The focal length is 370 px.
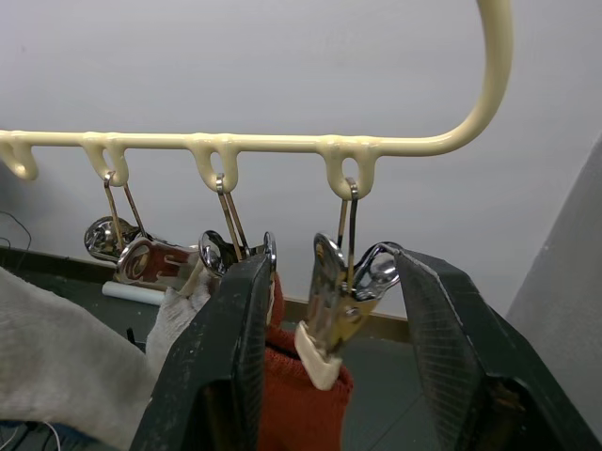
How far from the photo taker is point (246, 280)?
8.1 centimetres

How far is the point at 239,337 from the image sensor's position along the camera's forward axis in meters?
0.067

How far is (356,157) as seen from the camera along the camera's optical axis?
127 millimetres

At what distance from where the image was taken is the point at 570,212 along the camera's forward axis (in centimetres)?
73.8

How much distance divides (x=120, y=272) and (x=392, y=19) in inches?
26.69

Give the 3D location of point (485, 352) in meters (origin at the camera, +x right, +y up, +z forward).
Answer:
(0.032, -0.022, 0.062)

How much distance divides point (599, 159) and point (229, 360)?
84.2cm

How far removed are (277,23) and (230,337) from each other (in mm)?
741

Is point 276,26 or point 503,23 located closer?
point 503,23

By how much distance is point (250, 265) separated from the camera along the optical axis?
8.8cm

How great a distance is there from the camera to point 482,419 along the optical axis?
6.3 centimetres

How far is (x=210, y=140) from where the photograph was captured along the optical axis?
0.463ft

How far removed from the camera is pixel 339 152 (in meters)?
0.127

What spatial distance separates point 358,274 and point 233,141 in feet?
0.220

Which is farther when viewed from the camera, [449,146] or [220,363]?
[449,146]

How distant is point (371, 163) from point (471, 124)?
0.034m

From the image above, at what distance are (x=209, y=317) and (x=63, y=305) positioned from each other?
0.784 ft

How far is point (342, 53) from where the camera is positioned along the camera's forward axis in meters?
0.696

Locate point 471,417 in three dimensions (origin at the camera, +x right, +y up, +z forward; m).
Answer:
(0.030, -0.034, 0.064)

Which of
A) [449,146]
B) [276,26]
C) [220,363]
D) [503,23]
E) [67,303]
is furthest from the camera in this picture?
[276,26]

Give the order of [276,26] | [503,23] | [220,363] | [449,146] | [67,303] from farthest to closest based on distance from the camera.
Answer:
[276,26] > [67,303] > [449,146] > [503,23] > [220,363]

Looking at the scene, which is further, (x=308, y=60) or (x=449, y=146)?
(x=308, y=60)

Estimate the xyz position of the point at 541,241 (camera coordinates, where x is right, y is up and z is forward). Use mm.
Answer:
(539, -43, 814)
